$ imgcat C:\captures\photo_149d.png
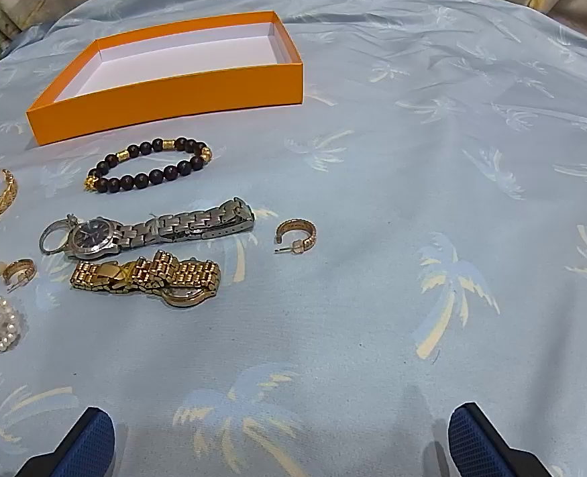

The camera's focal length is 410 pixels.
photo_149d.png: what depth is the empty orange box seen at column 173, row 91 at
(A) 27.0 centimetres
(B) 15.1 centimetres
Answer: (A)
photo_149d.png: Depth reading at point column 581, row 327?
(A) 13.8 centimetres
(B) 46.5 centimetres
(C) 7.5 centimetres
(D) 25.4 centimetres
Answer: (A)
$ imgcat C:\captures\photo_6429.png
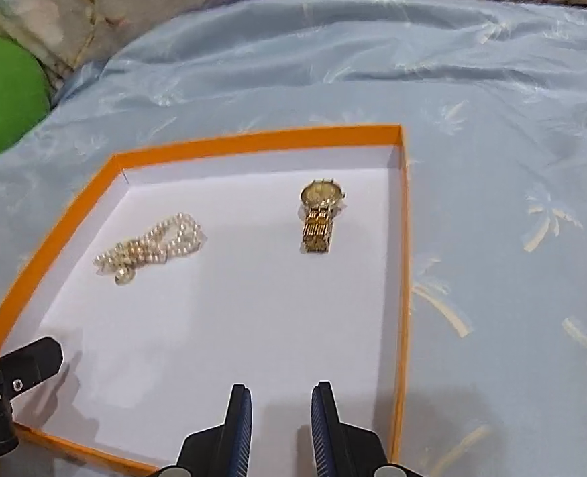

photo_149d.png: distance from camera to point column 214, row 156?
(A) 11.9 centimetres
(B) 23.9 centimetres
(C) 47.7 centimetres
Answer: (B)
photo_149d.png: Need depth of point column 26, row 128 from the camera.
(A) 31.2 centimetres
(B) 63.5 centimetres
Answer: (A)
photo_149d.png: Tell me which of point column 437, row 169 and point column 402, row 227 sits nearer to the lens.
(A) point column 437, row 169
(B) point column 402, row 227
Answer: (B)
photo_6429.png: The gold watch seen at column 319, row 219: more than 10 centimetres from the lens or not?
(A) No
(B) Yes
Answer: (B)
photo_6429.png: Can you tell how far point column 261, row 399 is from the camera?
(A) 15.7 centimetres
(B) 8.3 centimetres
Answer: (A)
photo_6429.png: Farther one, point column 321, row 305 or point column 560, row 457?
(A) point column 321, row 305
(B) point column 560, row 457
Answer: (A)
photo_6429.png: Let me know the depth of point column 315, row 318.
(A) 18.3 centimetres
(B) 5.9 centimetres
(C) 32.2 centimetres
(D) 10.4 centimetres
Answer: (A)
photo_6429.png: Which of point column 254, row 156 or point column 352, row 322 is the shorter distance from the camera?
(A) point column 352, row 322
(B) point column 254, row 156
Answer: (A)
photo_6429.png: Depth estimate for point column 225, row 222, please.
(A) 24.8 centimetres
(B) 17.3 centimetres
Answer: (A)
